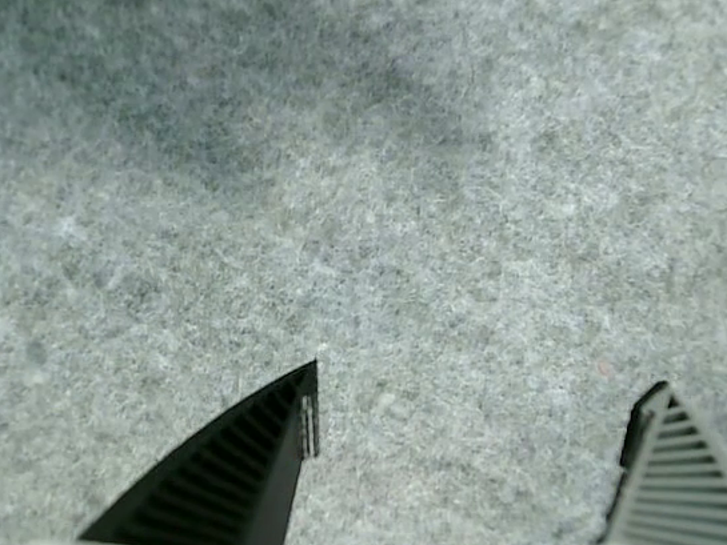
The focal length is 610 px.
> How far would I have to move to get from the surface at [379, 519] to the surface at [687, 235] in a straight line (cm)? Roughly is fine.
12 centimetres
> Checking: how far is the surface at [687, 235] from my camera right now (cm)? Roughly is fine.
17 centimetres
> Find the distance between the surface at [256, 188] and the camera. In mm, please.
150 millimetres
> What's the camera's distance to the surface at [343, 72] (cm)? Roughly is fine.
15 centimetres
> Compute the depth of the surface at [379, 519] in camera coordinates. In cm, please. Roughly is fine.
17 centimetres
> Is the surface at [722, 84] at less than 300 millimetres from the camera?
yep
